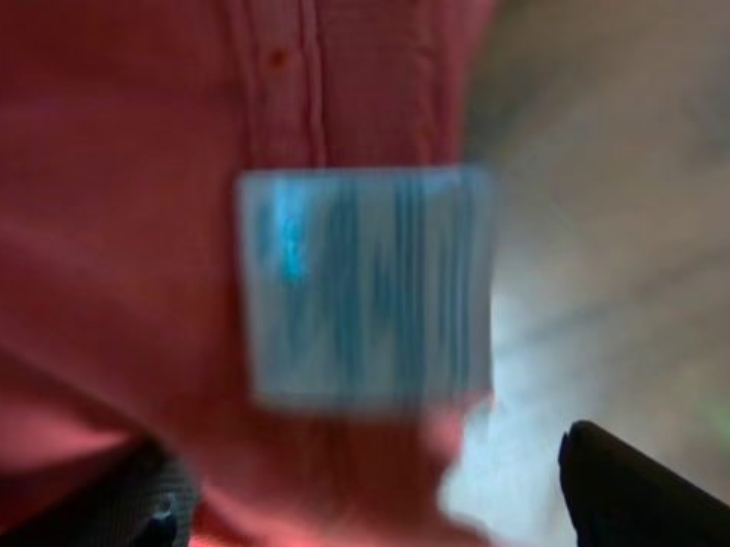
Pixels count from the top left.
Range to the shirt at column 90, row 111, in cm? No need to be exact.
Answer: 9
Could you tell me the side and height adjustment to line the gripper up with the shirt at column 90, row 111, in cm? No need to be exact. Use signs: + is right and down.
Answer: -6, -6
